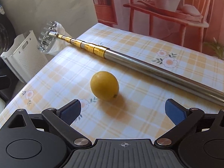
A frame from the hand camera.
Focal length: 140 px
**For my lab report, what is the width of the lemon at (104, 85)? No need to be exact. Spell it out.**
six centimetres

